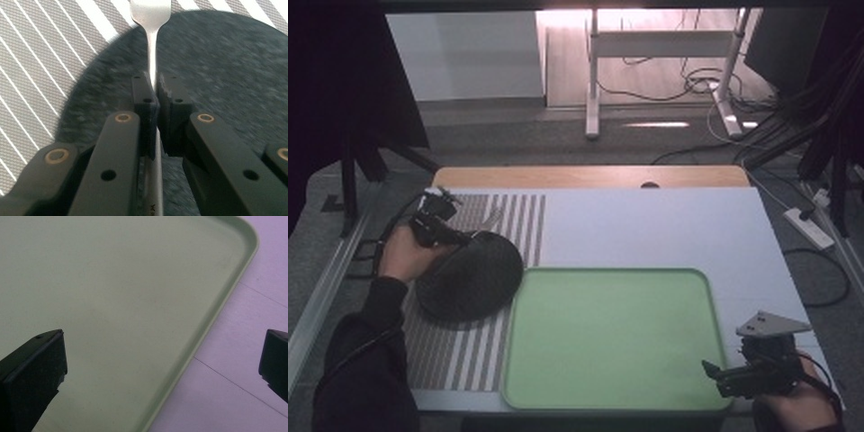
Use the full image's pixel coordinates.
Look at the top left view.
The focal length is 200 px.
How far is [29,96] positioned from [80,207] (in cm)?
12.1

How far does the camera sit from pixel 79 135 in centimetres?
12.1

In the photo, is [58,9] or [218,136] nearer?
[218,136]

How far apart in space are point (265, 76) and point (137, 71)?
0.093 metres

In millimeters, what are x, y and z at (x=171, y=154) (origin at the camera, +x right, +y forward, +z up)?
(12, 88, -21)

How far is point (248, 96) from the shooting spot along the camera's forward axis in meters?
0.142

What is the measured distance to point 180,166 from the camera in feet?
0.465

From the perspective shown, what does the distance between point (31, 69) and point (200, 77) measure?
123 mm

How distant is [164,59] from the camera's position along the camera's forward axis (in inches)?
5.27

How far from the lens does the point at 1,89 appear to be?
0.136 meters

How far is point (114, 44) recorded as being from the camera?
0.127 meters

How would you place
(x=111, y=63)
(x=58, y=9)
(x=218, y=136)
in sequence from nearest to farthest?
(x=218, y=136) < (x=111, y=63) < (x=58, y=9)

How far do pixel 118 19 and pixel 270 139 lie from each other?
14.7 centimetres

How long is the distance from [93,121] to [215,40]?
0.101 m

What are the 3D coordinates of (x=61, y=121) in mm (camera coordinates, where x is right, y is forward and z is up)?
(-51, 119, -9)

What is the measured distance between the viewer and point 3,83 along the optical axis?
5.39 inches

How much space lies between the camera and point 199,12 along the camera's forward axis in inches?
5.27

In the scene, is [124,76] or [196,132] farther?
[124,76]

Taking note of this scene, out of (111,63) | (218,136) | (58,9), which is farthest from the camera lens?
(58,9)

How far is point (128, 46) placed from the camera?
0.422ft

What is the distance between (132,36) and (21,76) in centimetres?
8.6

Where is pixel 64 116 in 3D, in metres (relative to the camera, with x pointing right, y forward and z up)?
(-0.049, 0.120, -0.005)

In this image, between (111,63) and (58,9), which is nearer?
(111,63)
